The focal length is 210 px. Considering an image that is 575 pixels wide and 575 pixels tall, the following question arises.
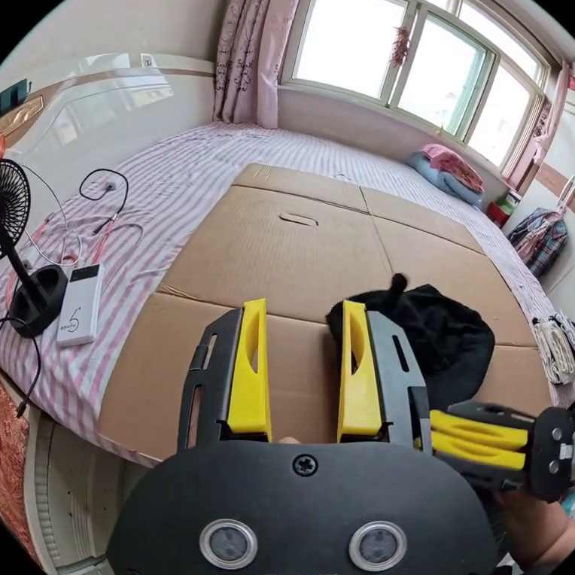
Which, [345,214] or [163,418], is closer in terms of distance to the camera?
[163,418]

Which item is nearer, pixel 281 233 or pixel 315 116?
pixel 281 233

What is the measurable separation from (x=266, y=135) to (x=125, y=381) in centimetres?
198.5

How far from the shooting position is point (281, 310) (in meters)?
0.451

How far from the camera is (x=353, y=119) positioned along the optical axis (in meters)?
1.835

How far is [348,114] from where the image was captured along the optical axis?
70.97 inches

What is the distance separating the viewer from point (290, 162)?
47.62 inches

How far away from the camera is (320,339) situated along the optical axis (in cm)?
41.8

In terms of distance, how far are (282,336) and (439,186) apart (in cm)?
224.8

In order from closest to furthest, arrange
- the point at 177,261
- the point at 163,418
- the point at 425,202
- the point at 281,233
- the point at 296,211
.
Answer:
the point at 163,418, the point at 177,261, the point at 281,233, the point at 296,211, the point at 425,202

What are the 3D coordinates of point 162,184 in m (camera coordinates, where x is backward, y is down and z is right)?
(-0.791, -0.464, -0.555)

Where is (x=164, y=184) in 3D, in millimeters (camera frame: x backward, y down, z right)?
(-792, -463, -548)

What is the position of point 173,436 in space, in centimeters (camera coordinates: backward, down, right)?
(-25.2, 22.9, -18.3)

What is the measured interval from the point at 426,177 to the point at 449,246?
1479 millimetres

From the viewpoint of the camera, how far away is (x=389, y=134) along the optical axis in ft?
6.161

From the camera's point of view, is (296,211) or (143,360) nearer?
(143,360)

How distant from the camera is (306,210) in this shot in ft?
2.543

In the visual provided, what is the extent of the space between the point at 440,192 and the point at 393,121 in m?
1.004

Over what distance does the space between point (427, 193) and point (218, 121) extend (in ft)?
6.851

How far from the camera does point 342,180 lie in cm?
115.7

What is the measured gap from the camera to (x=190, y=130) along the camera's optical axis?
135.7cm

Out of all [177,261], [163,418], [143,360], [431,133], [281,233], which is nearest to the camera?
[163,418]

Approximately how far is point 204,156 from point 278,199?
692 millimetres
